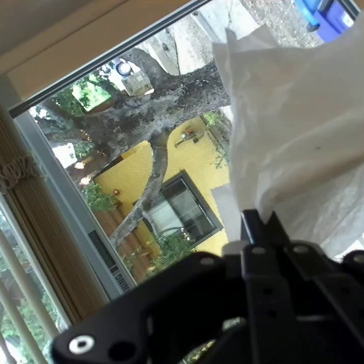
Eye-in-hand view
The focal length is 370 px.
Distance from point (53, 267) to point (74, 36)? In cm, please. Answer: Roughly 22.3 centimetres in a straight line.
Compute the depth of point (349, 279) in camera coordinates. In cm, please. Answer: I'd estimate 9.9 centimetres.
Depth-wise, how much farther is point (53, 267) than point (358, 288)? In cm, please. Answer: About 21.2 centimetres further away.
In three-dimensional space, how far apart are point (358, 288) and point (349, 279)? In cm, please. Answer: Around 0.5 centimetres, point to point.
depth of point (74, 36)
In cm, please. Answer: The camera is 37.1 centimetres from point (74, 36).
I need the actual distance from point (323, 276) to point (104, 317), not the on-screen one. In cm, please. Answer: It comes to 6.0 centimetres.
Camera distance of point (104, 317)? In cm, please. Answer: Maybe 9.2 centimetres.
